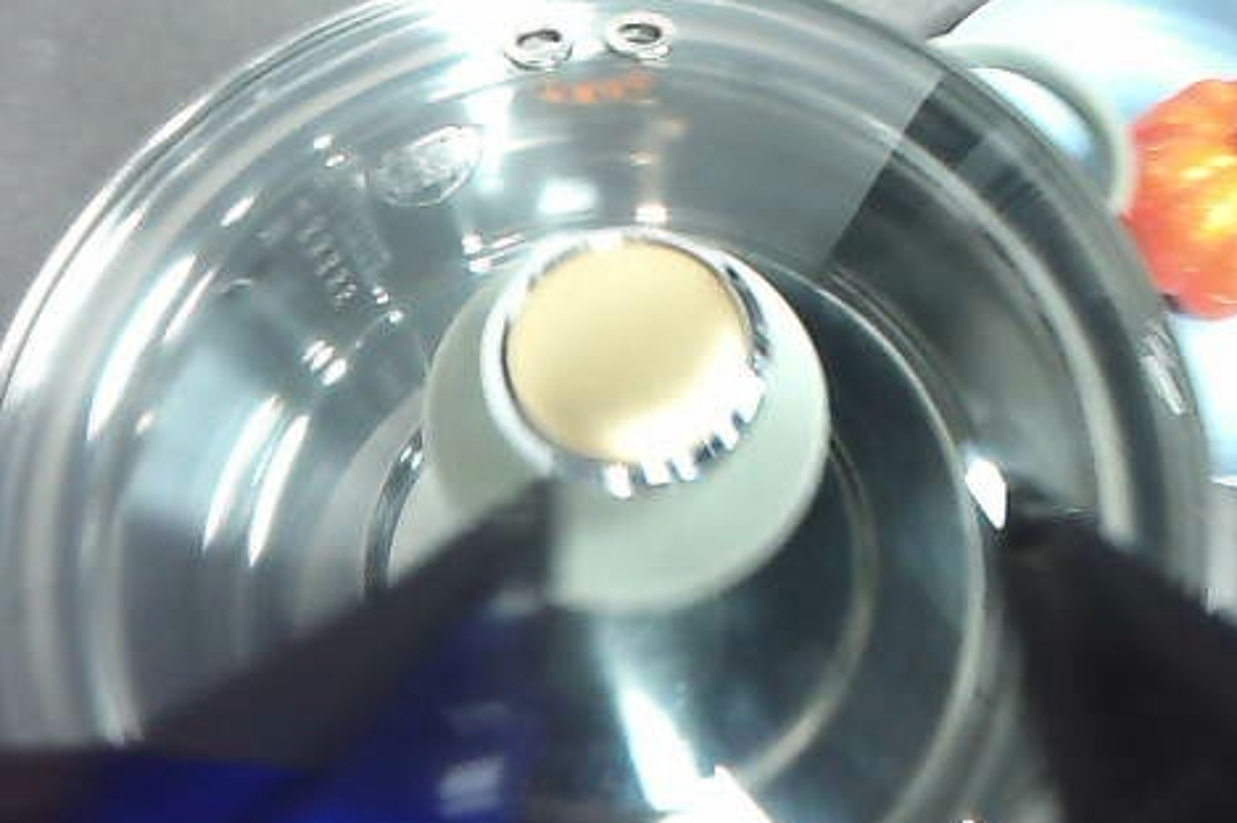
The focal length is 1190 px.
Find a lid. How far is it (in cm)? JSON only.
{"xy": [671, 246], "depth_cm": 19.4}
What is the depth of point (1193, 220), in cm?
37.0
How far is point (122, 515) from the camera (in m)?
0.244
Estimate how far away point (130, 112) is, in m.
0.411
